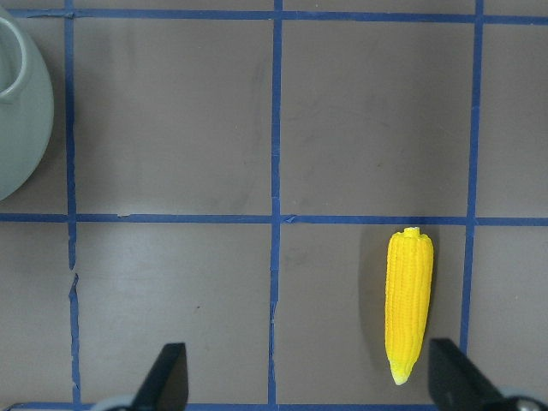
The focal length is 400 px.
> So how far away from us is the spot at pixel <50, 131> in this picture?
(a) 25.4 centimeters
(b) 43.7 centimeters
(b)
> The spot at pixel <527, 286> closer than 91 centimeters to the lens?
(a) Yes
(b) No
(a)
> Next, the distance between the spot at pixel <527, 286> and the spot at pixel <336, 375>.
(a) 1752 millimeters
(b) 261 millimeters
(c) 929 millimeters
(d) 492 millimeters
(b)
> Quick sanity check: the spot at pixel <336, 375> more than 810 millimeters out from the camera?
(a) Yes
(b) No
(b)
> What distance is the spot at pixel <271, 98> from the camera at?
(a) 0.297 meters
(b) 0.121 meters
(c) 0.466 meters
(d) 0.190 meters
(c)
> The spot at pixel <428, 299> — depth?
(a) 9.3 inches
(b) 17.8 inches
(b)
